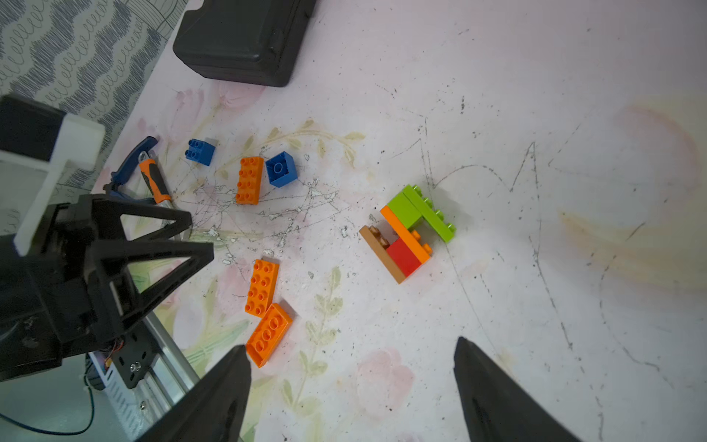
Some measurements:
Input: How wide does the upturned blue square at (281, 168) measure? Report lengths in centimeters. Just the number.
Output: 3.9
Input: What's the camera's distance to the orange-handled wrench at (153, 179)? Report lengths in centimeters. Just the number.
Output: 41.9
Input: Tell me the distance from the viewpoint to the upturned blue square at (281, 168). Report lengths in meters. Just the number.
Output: 0.328
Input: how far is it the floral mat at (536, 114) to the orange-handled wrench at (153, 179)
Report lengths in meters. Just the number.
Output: 0.547
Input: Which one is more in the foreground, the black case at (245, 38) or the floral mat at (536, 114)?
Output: floral mat
